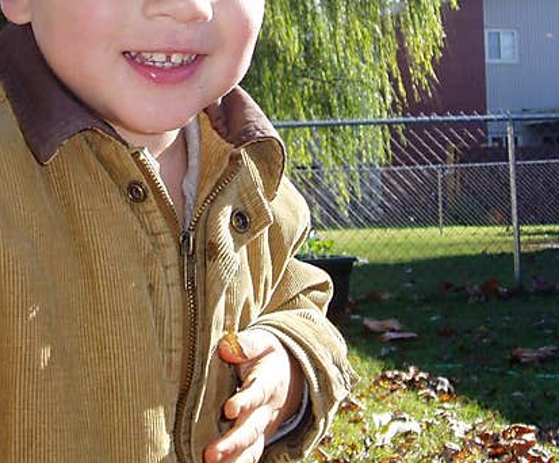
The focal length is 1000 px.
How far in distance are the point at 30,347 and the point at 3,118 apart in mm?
349

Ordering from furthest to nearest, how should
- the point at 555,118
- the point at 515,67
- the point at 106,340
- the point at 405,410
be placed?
the point at 515,67
the point at 555,118
the point at 405,410
the point at 106,340

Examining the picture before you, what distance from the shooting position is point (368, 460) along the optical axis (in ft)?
15.1

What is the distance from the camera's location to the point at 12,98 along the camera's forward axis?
4.77 ft

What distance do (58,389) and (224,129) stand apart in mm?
557

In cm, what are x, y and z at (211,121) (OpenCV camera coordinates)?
(-12, -19, 170)

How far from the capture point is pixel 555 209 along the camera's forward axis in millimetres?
21746

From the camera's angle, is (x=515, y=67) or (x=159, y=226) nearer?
(x=159, y=226)

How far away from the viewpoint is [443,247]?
48.8 feet

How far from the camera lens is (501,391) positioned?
5.84m

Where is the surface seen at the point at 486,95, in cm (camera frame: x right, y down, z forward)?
(671, -445, 3308)

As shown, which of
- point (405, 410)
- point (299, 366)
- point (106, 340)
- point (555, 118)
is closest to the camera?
point (106, 340)

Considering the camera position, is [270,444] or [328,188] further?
[328,188]

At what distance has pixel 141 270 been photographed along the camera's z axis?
4.73ft

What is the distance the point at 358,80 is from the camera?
12886 millimetres

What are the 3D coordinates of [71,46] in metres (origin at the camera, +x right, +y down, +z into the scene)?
(-0.31, -0.27, 1.44)

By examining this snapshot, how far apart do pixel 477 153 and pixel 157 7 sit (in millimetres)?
25682

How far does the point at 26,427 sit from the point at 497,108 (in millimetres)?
33081

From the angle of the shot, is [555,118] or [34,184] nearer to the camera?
[34,184]

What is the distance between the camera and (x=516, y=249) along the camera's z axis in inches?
389

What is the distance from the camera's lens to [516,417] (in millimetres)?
5304

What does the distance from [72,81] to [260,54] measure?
10.9 metres

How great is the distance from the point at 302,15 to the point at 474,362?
7020mm
